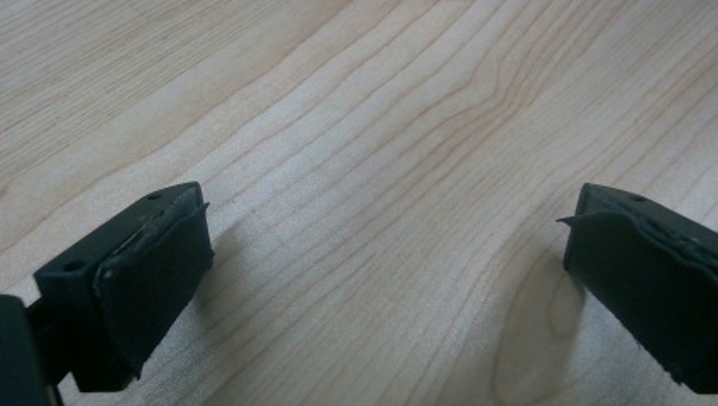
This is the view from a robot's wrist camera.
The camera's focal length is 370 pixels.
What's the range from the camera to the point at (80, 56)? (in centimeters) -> I'd estimate 12.2 cm.
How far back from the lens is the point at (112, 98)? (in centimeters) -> Around 11.6 cm.
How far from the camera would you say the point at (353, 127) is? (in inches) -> Close to 4.4 in.
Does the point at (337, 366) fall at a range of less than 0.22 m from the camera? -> yes
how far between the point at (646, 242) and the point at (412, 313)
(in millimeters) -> The distance is about 51 mm.
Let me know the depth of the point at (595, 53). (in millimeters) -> The camera is 123 mm from the point at (595, 53).
